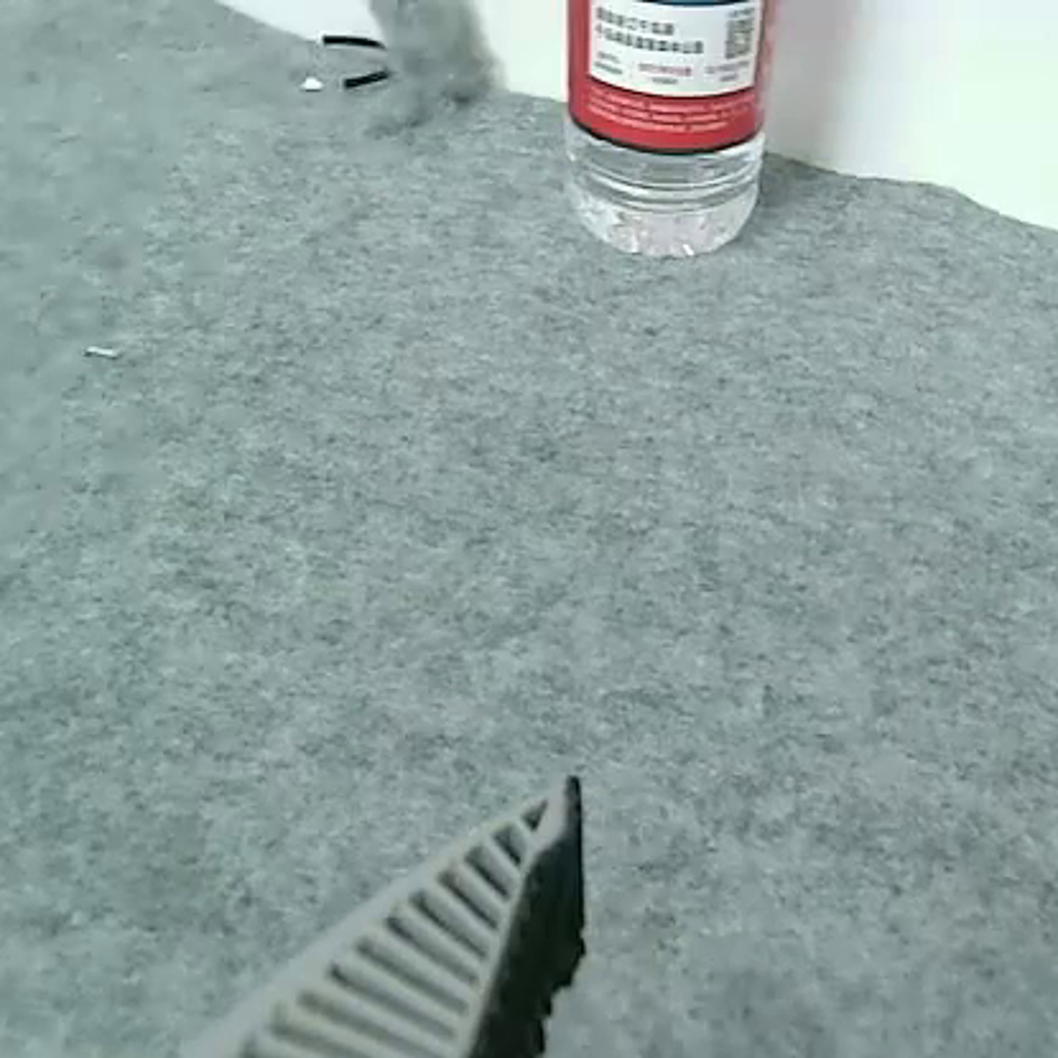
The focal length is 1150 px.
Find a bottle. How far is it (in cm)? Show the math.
Location: (664, 128)
Edges: (567, 125), (760, 129)
Size in pixels = sqrt((760 - 567)**2 + (129 - 125)**2) = 193 px
Actual size ~ 5.8 cm
Distance = focal length * actual size / size in pixels = 1150 * 5.8 / 193 = 34.6 cm
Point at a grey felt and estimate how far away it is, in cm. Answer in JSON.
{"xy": [970, 585], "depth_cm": 27.5}
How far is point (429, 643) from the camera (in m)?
0.251
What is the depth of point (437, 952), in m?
0.096
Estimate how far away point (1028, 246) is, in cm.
38.4
